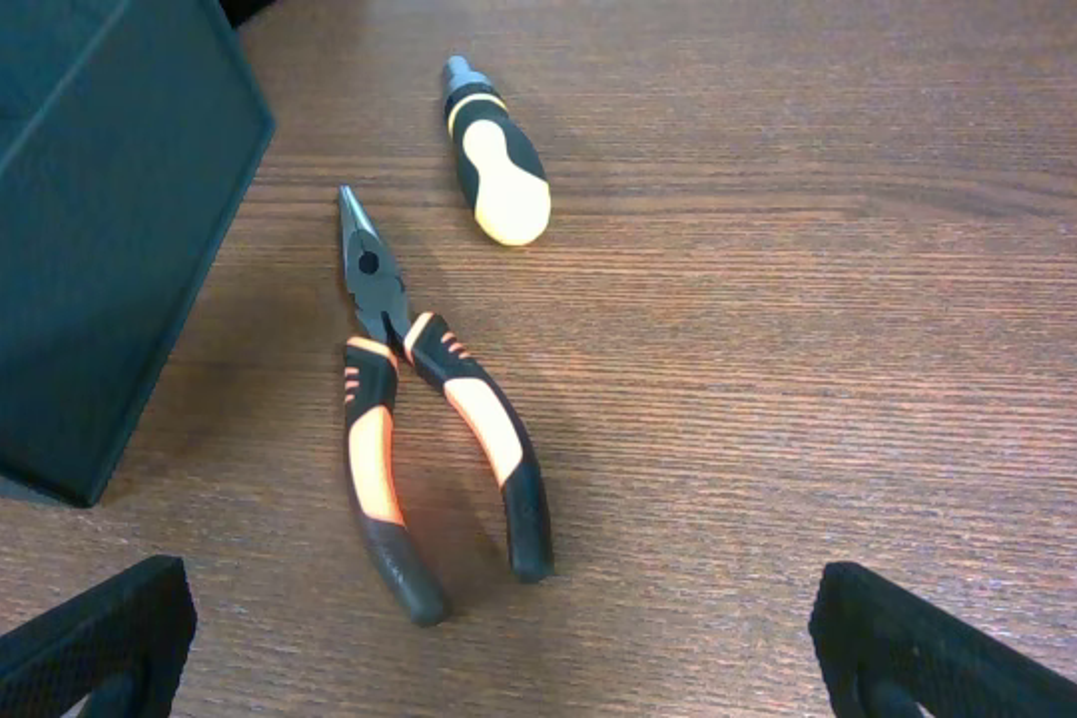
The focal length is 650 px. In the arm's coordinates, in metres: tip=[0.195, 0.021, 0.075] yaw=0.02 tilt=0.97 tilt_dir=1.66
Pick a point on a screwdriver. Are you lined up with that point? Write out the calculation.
Screwdriver: at (499, 166)
Spot straight below the gripper: (536, 661)
Error right in the image ≈ -0.007 m
Error up in the image ≈ 0.151 m
Image right, in the arm's axes = (cos(yaw), sin(yaw)) = (cos(0.02), sin(0.02)) = (1.000, 0.020)
Image up, in the arm's axes = (-sin(yaw), cos(yaw)) = (-0.020, 1.000)
Move = error right * image right + error up * image up = -0.007 * (1.000, 0.020) + 0.151 * (-0.020, 1.000) = (-0.010, 0.151) m
Goal = tip + move = (0.195, 0.021) + (-0.010, 0.151) = (0.185, 0.172) m
Distance to move = sqrt((-0.010)^2 + 0.151^2) = 0.151 m
Lined up (within 0.02 m)? 0.151 >= 0.02, so no
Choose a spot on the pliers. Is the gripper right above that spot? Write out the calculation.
Pliers: at (401, 336)
Spot straight below the gripper: (536, 661)
Error right in the image ≈ -0.041 m
Error up in the image ≈ 0.095 m
Image right, in the arm's axes = (cos(yaw), sin(yaw)) = (cos(0.02), sin(0.02)) = (1.000, 0.020)
Image up, in the arm's axes = (-sin(yaw), cos(yaw)) = (-0.020, 1.000)
Move = error right * image right + error up * image up = -0.041 * (1.000, 0.020) + 0.095 * (-0.020, 1.000) = (-0.043, 0.094) m
Goal = tip + move = (0.195, 0.021) + (-0.043, 0.094) = (0.152, 0.115) m
Distance to move = sqrt((-0.043)^2 + 0.094^2) = 0.103 m
Lined up (within 0.02 m)? 0.103 >= 0.02, so no
